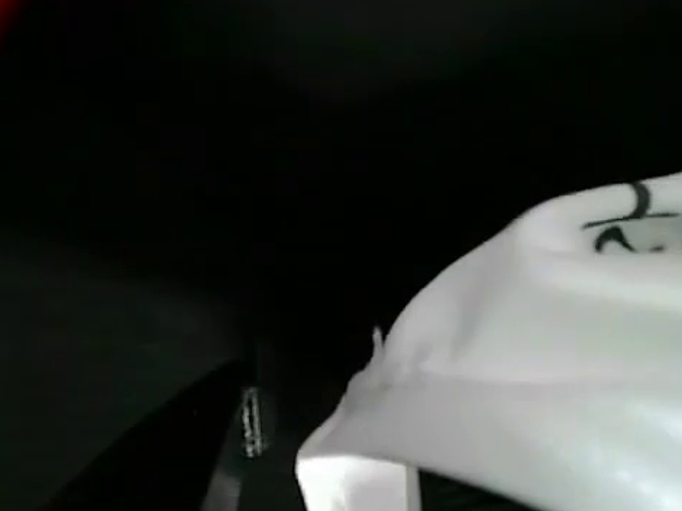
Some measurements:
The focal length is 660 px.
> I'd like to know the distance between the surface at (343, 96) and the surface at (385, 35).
14 millimetres
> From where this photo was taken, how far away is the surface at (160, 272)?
142 millimetres
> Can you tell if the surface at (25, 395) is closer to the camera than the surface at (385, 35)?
nope
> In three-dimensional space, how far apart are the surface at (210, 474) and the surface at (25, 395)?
77 millimetres
